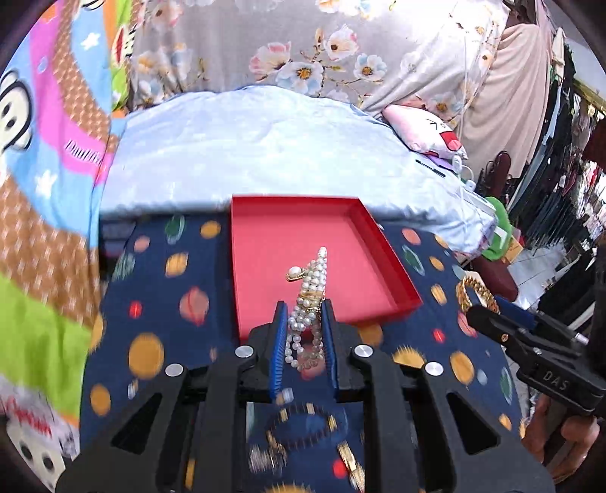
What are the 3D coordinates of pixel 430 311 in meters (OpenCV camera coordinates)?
(0.215, 0.110, 0.340)

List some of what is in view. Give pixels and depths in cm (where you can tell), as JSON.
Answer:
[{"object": "navy planet-print cloth", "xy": [152, 303], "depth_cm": 26.0}, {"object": "bangle", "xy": [479, 290]}, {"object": "pearl bracelet", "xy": [309, 292]}, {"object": "red tray", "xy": [394, 265], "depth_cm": 34.5}, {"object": "dark bead bracelet", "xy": [303, 425]}, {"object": "pale blue cushion", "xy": [265, 151], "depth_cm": 53.6}]

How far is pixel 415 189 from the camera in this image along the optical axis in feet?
1.942

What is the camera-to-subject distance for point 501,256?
99.6 cm

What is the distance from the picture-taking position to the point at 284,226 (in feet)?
1.348

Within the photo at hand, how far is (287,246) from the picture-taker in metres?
0.380

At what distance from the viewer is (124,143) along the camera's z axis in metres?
0.456

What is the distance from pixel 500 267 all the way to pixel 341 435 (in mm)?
1346

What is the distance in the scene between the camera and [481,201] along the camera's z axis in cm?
65.3

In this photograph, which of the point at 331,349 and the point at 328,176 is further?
the point at 328,176

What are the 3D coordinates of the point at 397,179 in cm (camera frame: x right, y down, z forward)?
(26.4, -18.8, 60.1)

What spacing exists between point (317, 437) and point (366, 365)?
0.208 m

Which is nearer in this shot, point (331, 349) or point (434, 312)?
point (331, 349)

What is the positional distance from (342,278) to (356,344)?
27.6 centimetres

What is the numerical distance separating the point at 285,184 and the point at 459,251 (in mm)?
534

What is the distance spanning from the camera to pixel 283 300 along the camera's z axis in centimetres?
30.9

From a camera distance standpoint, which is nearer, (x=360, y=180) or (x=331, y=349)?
(x=331, y=349)

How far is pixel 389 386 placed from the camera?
0.056 metres
